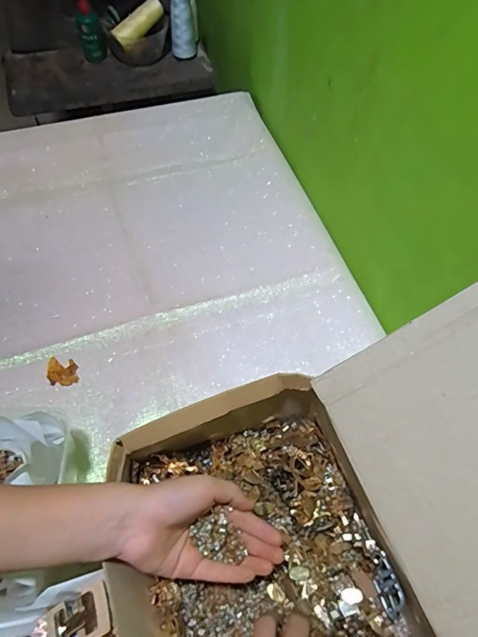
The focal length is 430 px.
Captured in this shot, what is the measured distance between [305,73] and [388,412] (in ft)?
1.557

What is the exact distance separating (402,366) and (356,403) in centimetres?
4.9

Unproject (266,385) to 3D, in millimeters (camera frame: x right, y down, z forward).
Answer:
(26, 62, 394)

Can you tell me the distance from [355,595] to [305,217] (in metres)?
0.472

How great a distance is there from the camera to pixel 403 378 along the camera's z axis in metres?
0.349

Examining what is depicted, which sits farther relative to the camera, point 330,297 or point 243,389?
point 330,297

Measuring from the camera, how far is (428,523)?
0.311m

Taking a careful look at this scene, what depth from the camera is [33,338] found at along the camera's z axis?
1.735 ft

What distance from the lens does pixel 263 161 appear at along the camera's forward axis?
2.266ft

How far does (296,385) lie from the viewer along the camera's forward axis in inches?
15.82

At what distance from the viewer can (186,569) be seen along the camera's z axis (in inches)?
13.15

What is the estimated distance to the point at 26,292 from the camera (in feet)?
1.848

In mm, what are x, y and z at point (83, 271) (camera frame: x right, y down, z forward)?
(-212, -63, 583)

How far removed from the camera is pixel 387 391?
0.354m

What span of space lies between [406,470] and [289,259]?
0.339 meters

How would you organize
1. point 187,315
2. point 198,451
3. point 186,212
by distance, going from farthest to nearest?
point 186,212 > point 187,315 > point 198,451

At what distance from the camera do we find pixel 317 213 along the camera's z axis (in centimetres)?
63.9

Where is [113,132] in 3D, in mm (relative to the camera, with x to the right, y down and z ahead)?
(-208, -308, 719)

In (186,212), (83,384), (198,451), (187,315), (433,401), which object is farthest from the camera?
(186,212)

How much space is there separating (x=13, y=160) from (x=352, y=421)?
0.649 metres

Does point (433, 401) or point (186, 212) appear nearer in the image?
point (433, 401)

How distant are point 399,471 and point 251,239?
0.384 meters

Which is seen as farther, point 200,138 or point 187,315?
point 200,138
